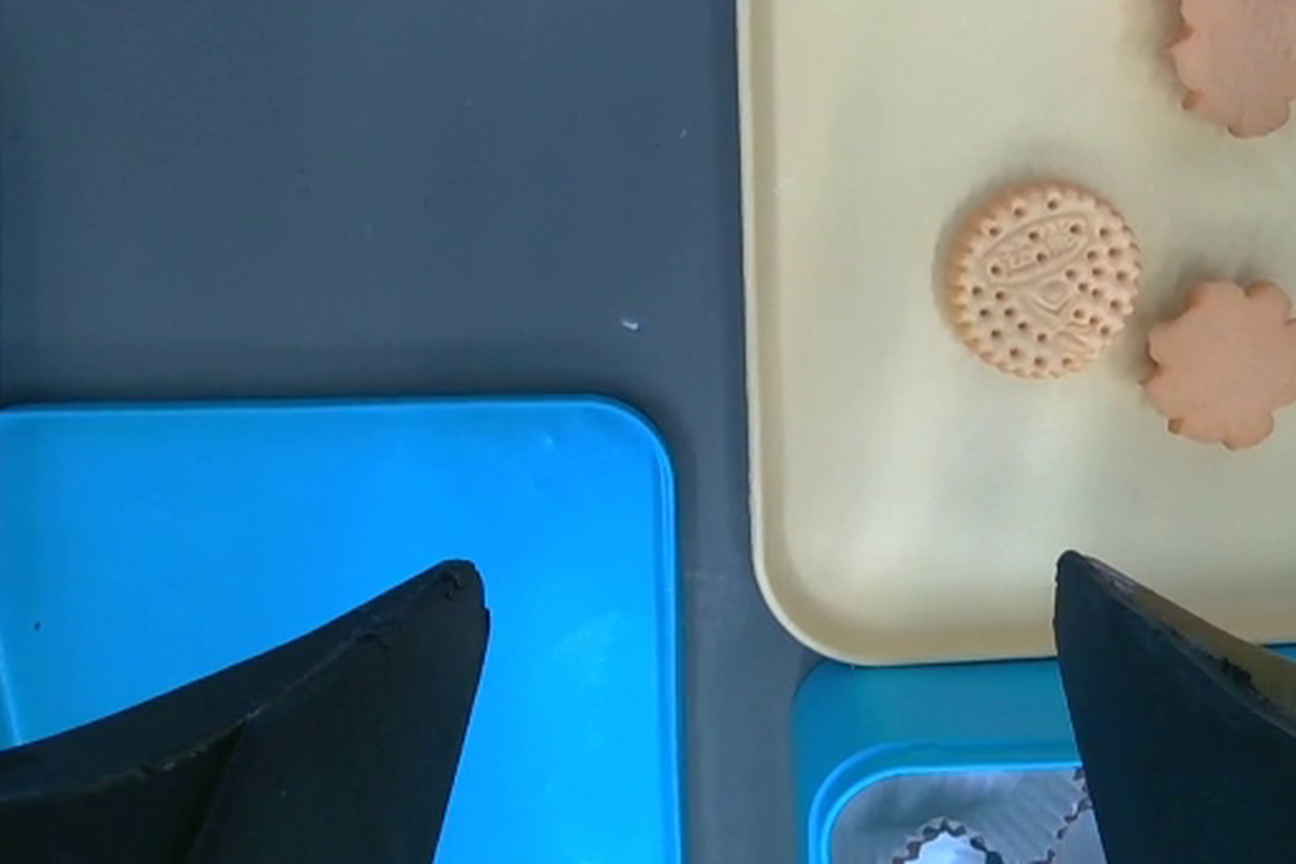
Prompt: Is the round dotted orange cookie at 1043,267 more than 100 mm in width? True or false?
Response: False

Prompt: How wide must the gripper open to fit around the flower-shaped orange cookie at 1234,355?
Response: 40 mm

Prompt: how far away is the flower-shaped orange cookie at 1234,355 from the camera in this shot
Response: 248 mm

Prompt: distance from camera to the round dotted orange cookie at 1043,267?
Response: 243 mm

